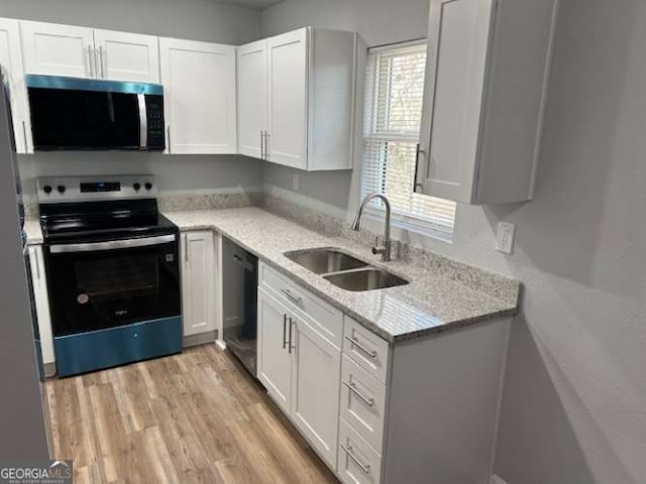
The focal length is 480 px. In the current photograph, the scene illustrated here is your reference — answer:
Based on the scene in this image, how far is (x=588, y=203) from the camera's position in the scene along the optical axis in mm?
1688

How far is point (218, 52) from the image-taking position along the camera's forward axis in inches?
134

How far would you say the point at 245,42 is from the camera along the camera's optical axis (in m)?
3.76

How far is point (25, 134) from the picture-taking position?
286 cm

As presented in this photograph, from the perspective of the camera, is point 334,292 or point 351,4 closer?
point 334,292

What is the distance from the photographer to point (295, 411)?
241 centimetres

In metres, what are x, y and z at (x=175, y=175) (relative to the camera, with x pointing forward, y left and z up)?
(3.70, 1.14, 0.51)

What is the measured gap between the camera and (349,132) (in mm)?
2822

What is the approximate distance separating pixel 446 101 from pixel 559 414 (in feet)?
4.19

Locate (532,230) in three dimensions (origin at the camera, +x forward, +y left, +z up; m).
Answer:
(1.89, -0.83, 0.05)

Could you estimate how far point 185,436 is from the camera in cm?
247

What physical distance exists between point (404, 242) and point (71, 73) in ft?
7.48

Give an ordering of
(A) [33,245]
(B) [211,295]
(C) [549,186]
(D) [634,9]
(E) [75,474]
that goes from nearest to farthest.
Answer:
(D) [634,9] → (C) [549,186] → (E) [75,474] → (A) [33,245] → (B) [211,295]

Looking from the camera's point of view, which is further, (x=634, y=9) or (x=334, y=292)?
(x=334, y=292)

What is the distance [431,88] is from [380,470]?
4.76ft

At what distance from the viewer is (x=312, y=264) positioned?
2.78 meters

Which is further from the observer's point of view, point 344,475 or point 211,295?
point 211,295

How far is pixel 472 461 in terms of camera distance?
2053mm

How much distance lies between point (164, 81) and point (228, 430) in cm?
228

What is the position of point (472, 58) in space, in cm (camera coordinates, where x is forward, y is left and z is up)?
(164, -51, 63)

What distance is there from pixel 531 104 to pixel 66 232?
267 centimetres

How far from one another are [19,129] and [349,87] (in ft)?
6.46

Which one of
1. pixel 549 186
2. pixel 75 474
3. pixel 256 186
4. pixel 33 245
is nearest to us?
pixel 549 186
